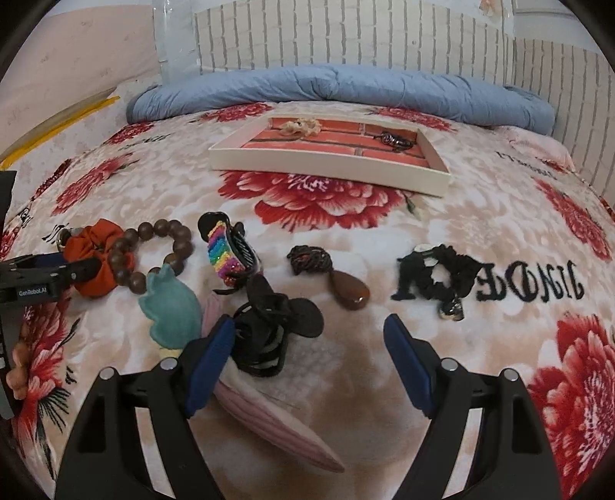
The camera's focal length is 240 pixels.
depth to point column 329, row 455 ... 3.1 inches.
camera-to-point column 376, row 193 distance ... 10.8 inches.
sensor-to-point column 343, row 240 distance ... 8.3 inches.
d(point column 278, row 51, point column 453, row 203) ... 48.2 inches.
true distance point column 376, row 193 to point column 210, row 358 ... 10.0 inches.
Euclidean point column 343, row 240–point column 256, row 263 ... 3.3 inches.
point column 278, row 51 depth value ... 35.4 inches.
